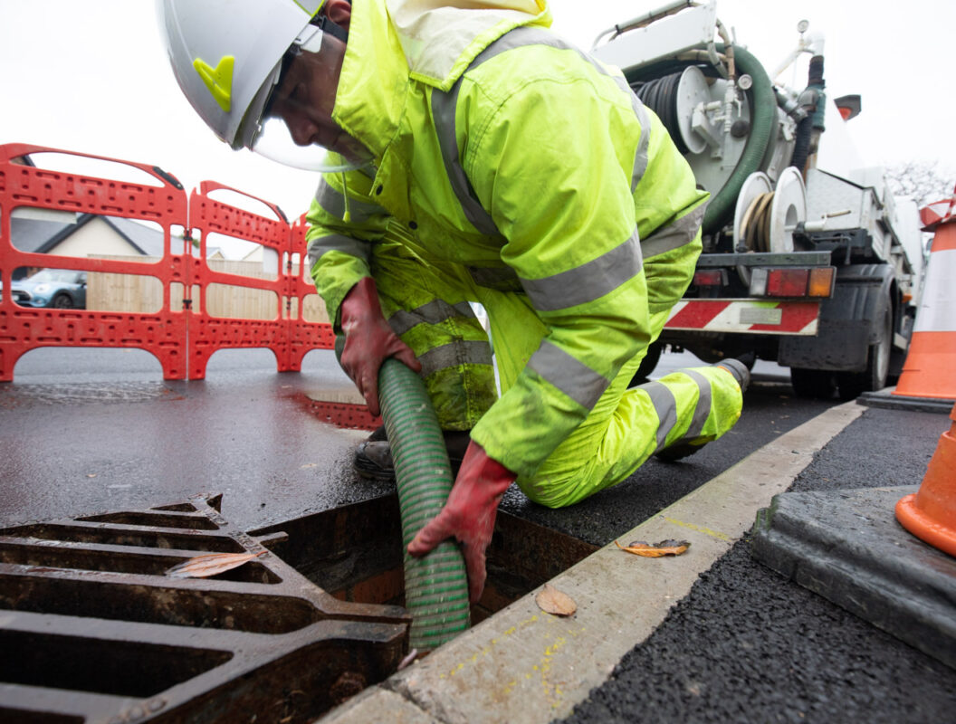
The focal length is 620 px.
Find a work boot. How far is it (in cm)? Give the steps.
Position in the image: (383, 462)
Edges: (354, 461), (467, 444)
Size in the image = √((467 − 354)² + (461 − 444)²) = 114 px
Actual size ≈ 24.4 cm
Distance from the camera = focal length × actual size / size in the image = 620 × 24.4 / 114 = 132.7 cm
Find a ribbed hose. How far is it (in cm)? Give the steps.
Position in the image: (422, 504)
Edges: (402, 364), (444, 642)
Size in the image = √((444 − 402)² + (642 − 364)²) = 281 px
Actual size ≈ 42.3 cm
Distance from the camera = focal length × actual size / size in the image = 620 × 42.3 / 281 = 93.3 cm
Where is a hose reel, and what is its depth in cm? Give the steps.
Position in the image: (769, 212)
Edges: (748, 251), (795, 168)
Size in the image = √((795 − 748)² + (251 − 168)²) = 95 px
Actual size ≈ 36.6 cm
Distance from the camera = focal length × actual size / size in the image = 620 × 36.6 / 95 = 238.9 cm
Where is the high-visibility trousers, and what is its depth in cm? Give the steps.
Position in the image: (514, 342)
Edges: (377, 288), (703, 442)
Size in the image = √((703 − 377)² + (442 − 288)²) = 361 px
Actual size ≈ 74.7 cm
Distance from the camera = focal length × actual size / size in the image = 620 × 74.7 / 361 = 128.3 cm
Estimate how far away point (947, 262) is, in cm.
168.9
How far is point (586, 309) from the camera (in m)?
0.860
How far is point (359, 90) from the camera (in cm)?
84.7
